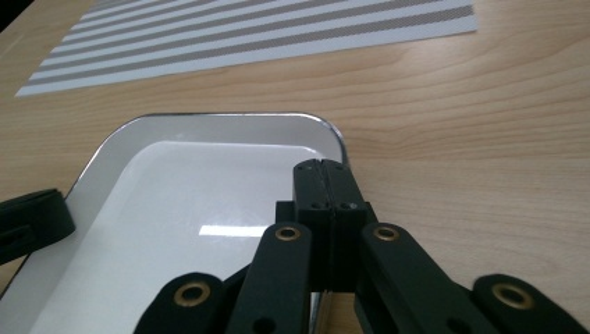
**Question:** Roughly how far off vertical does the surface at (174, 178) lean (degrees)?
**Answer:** 89

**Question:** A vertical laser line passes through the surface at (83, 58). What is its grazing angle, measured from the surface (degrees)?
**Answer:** 90

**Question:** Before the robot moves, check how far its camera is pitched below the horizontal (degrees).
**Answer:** 53

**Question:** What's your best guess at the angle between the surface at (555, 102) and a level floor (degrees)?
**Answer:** 0

